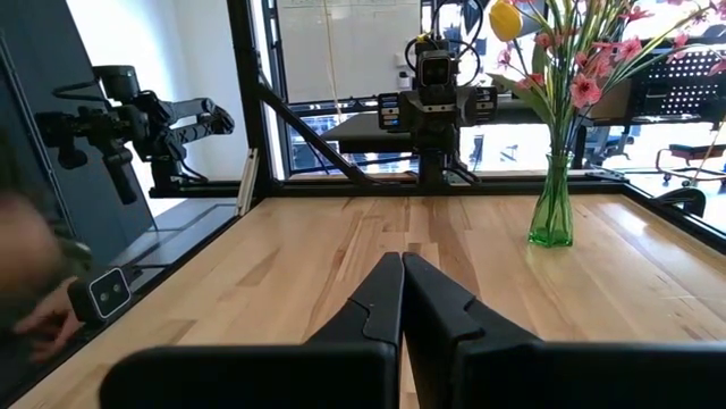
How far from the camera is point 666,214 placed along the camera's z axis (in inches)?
23.44

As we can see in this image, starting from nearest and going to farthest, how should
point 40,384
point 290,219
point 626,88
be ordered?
point 40,384 < point 290,219 < point 626,88

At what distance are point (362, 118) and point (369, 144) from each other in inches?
12.32

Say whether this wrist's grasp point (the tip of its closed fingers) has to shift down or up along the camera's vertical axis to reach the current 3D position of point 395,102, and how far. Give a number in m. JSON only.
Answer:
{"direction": "up", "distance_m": 0.177}

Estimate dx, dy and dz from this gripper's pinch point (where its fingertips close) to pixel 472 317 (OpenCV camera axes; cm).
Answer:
(0.8, 0.2, -4.1)

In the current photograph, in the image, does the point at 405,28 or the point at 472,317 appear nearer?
the point at 472,317

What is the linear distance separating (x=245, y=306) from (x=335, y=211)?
30.8cm

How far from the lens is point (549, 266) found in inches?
18.63

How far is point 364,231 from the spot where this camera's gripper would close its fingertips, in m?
0.500

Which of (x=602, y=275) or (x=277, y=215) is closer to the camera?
(x=602, y=275)

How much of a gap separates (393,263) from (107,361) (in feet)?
1.242

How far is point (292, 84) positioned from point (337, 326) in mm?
3233

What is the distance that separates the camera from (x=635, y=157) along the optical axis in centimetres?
317.3

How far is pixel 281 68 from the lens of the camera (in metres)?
3.021

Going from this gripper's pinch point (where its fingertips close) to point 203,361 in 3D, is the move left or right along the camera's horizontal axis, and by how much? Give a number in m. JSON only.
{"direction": "left", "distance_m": 0.027}

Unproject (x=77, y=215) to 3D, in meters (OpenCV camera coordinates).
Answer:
(-1.701, 0.057, 2.137)

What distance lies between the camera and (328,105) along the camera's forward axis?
3115 mm

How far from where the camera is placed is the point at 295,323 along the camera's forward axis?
38.9cm

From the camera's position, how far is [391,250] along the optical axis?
1.771 feet

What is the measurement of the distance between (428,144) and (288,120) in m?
0.283

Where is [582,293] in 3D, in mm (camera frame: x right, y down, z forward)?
(237, 99, 414)

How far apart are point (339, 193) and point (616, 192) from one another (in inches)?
21.57

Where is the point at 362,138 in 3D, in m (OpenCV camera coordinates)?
(-0.025, -0.205, 1.137)

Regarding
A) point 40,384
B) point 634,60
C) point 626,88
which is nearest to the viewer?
point 40,384

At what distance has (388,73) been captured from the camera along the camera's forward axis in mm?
3012

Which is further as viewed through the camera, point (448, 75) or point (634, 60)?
point (448, 75)

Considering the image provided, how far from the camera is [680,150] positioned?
307.9 cm
